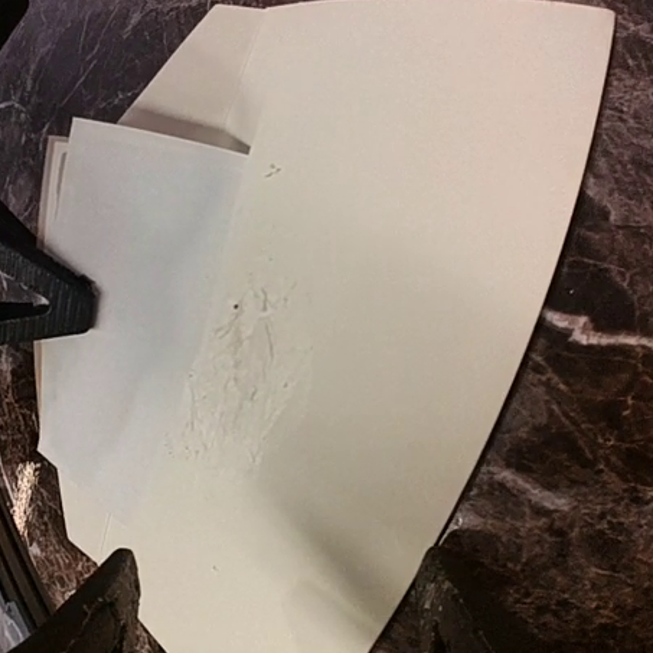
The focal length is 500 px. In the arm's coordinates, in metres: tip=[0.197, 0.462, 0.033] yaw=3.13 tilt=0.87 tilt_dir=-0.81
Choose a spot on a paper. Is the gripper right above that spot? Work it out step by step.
Paper: pixel (415, 129)
Where the gripper would land: (333, 550)
Error right in the image ≈ 0.026 m
Error up in the image ≈ 0.097 m
Image right, in the arm's axes = (cos(yaw), sin(yaw)) = (cos(3.13), sin(3.13)) = (-1.000, 0.012)
Image up, in the arm's axes = (-sin(yaw), cos(yaw)) = (-0.012, -1.000)
Move = error right × image right + error up × image up = 0.026 × (-1.000, 0.012) + 0.097 × (-0.012, -1.000) = (-0.027, -0.097) m
New position = tip + move = (0.197, 0.462) + (-0.027, -0.097) = (0.170, 0.365) m
Distance to move = √((-0.027)² + (-0.097)²) = 0.101 m
Lined up (within 0.02 m)? 0.101 ≥ 0.02, so no
